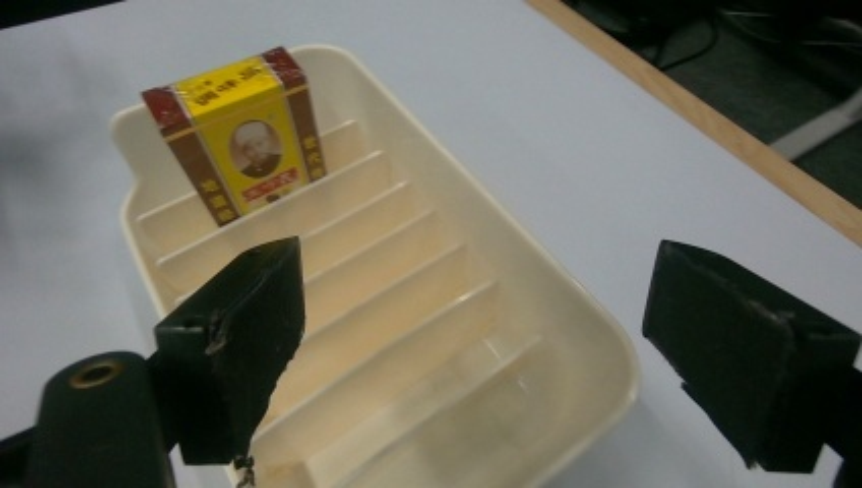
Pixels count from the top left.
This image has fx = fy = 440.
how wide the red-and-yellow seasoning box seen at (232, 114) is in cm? 5.7
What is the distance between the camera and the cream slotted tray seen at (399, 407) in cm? 22.6
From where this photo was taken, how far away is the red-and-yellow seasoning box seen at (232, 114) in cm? 17.0
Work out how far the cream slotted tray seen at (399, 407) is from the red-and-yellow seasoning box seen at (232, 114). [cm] 15.7
